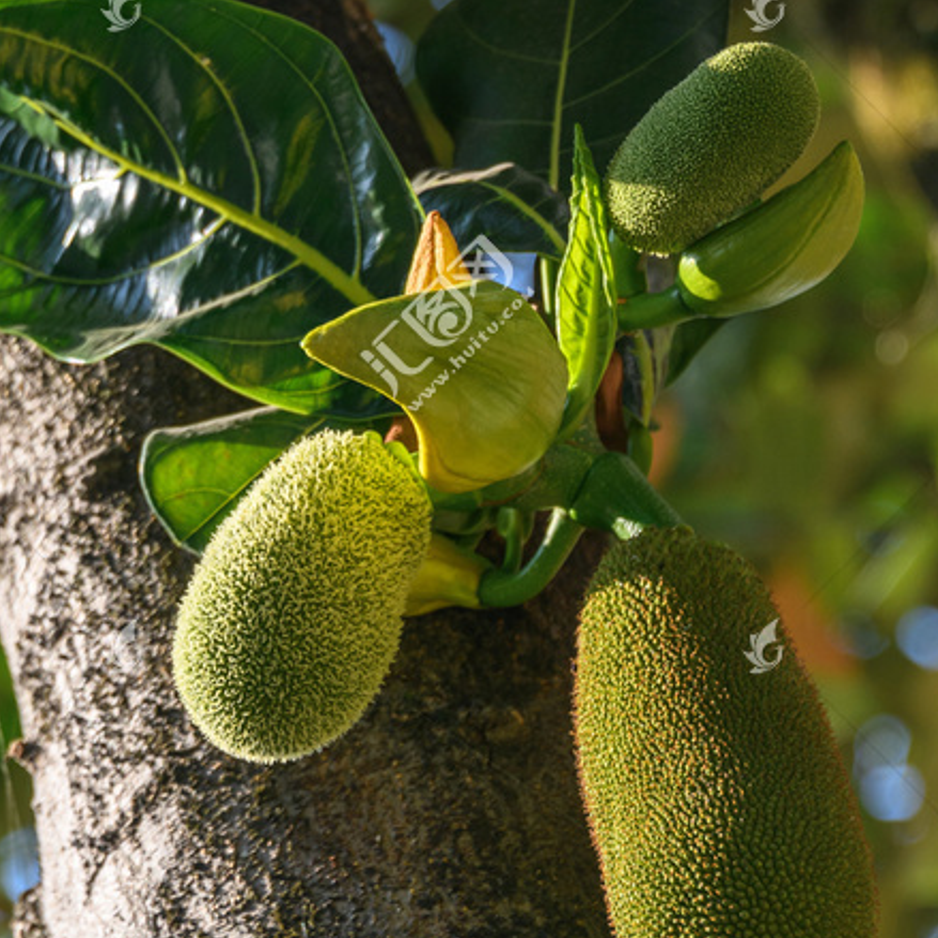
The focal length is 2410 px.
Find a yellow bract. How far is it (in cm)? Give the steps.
Location: (458, 377)
Edge pixels: (338, 317), (556, 432)
Size in the image = √((556 - 338)² + (432 - 317)²) = 246 px
Actual size ≈ 6.5 cm
Depth = focal length · actual size / size in the image = 2410 · 6.5 / 246 = 63.7 cm
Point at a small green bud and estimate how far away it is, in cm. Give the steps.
Location: (300, 597)
Edge pixels: (231, 755), (377, 439)
Size in the image = √((377 - 231)² + (755 - 439)²) = 348 px
Actual size ≈ 8.8 cm
Depth = focal length · actual size / size in the image = 2410 · 8.8 / 348 = 60.9 cm
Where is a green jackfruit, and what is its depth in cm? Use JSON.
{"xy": [716, 802], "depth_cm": 59.3}
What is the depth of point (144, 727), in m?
0.701
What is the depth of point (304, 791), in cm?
67.7
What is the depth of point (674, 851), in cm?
59.1
